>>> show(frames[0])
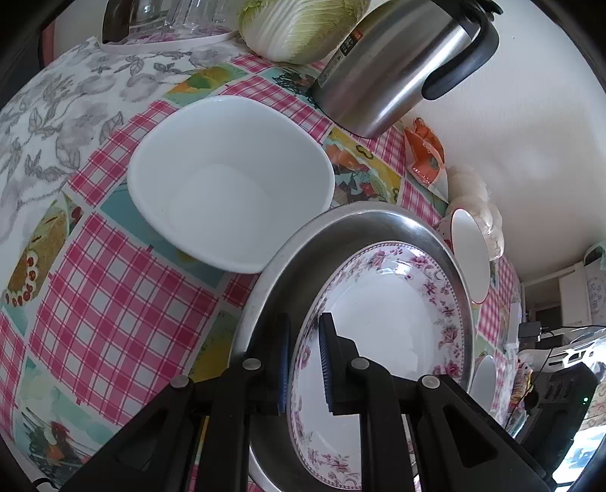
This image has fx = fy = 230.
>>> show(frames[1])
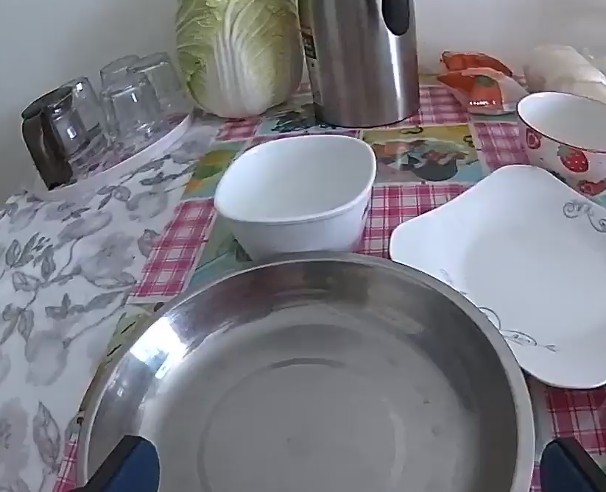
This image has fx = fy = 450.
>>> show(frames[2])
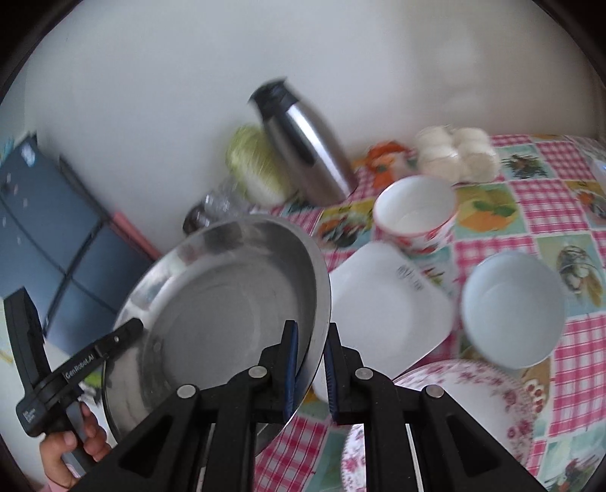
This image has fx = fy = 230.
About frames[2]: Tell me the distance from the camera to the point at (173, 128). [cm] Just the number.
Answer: 59.6
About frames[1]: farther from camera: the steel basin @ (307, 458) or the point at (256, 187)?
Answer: point at (256, 187)
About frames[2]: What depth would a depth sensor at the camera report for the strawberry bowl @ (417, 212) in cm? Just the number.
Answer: 32.1
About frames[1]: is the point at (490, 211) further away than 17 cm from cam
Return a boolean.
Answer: True
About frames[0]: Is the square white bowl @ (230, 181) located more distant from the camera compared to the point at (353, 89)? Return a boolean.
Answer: False
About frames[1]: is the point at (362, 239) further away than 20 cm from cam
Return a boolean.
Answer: True
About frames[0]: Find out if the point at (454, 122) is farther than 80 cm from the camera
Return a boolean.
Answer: False
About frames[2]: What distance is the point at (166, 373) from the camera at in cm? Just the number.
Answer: 17.4
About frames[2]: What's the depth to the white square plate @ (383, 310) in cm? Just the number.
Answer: 26.0
